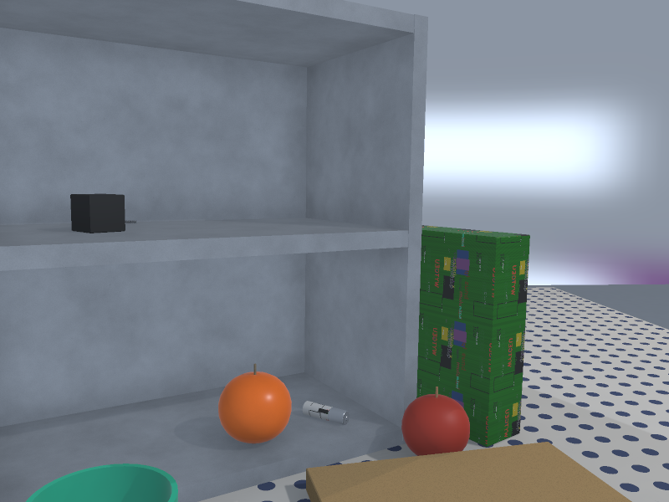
[request] how far away is the block at (98, 212) from the box at (474, 325)
Tell me briefly.
[reply] 370 millimetres or so.
[request] From the camera, how far is pixel (498, 315)? Tell me briefly.
[reply] Maybe 583 millimetres.
[request] Distance, pixel (130, 198) to the battery at (326, 412)? Tell me briefly.
[reply] Roughly 306 millimetres in a straight line.
[request] How far off is pixel (498, 315) from pixel (120, 456)? Tell me briefly.
[reply] Somewhere around 378 millimetres.
